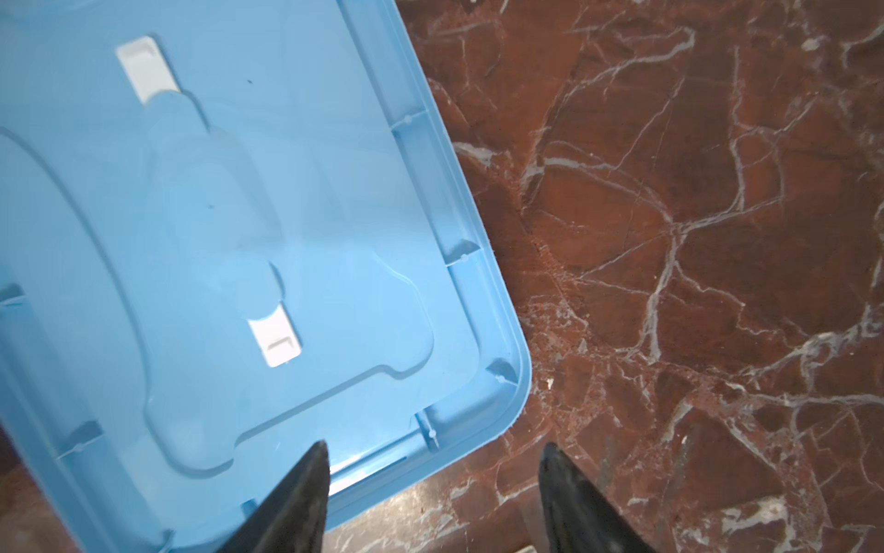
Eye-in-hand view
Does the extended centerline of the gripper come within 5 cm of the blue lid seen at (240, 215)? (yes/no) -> No
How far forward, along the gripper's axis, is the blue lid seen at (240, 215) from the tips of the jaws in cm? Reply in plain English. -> Counting only the direction the gripper points, the blue lid seen at (240, 215) is ahead of the jaw tips by 10.0 cm.
